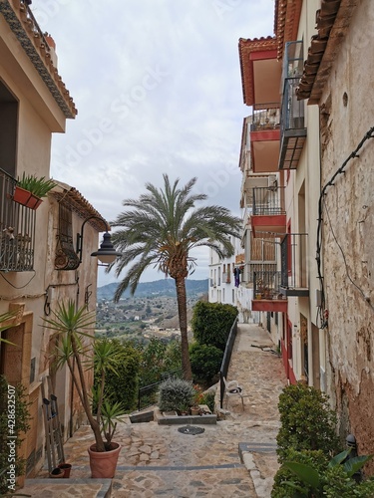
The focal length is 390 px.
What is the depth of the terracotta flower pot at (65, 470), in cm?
616.4
